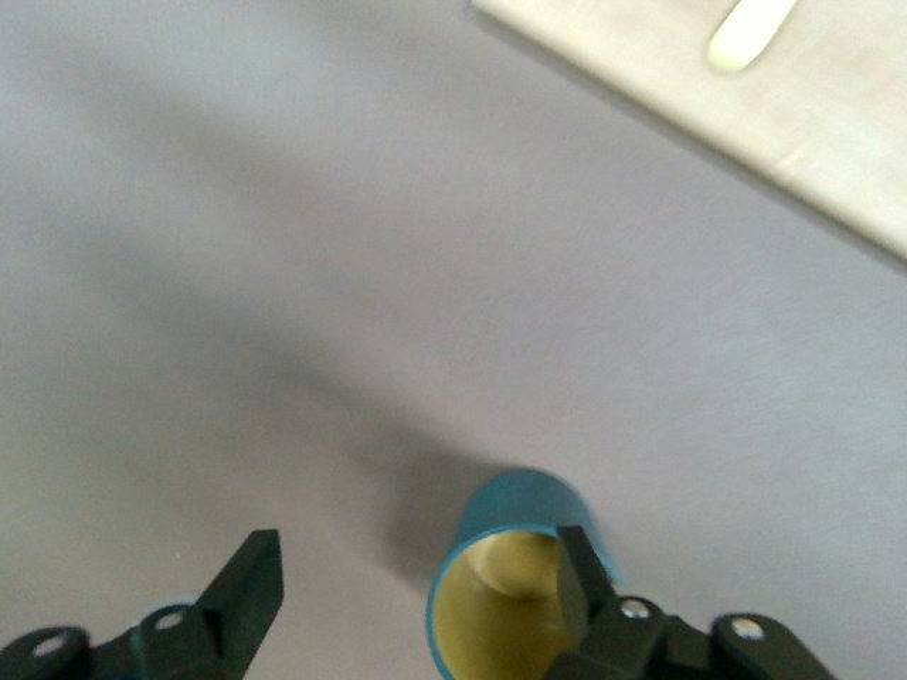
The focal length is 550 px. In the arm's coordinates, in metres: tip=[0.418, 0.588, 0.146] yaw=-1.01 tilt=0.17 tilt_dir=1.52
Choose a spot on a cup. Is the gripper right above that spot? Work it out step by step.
Cup: pixel (505, 591)
Going straight down, the gripper lands at: (471, 444)
Gap right in the picture ≈ 0.019 m
Gap up in the picture ≈ -0.077 m
Picture right, in the arm's axes = (cos(yaw), sin(yaw)) = (cos(-1.01), sin(-1.01)) = (0.532, -0.847)
Picture up, in the arm's axes = (-sin(yaw), cos(yaw)) = (0.847, 0.532)
Move = gap right * picture right + gap up * picture up = 0.019 * (0.532, -0.847) + (-0.077) * (0.847, 0.532) = (-0.055, -0.057) m
Goal = tip + move = (0.418, 0.588) + (-0.055, -0.057) = (0.363, 0.531) m
Distance to move = sqrt((-0.055)^2 + (-0.057)^2) = 0.079 m
Lined up (within 0.02 m)? 0.079 >= 0.02, so no
